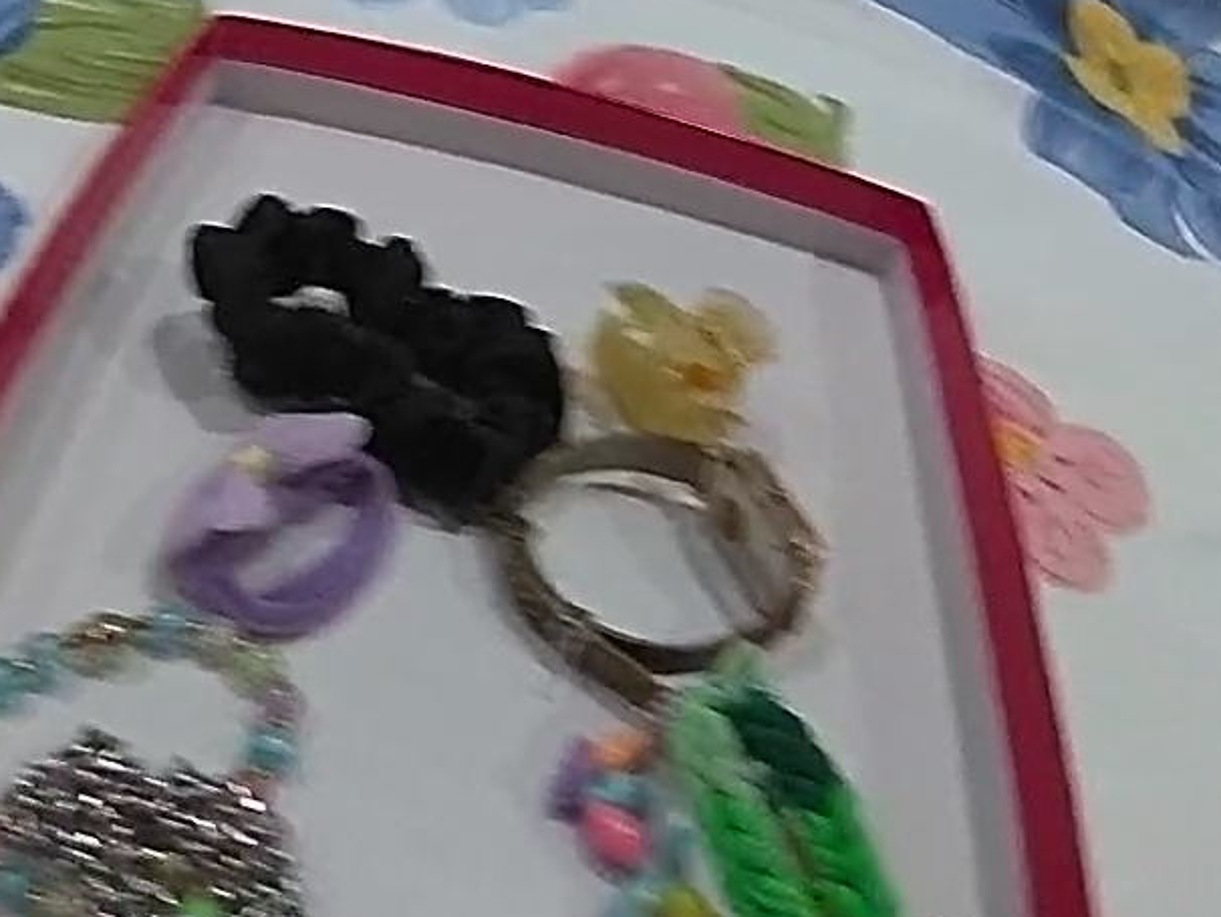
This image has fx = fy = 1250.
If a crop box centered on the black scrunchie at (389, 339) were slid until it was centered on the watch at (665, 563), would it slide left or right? Right
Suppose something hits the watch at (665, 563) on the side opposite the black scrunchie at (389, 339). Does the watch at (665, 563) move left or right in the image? Left
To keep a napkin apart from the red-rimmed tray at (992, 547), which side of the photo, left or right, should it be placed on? Left
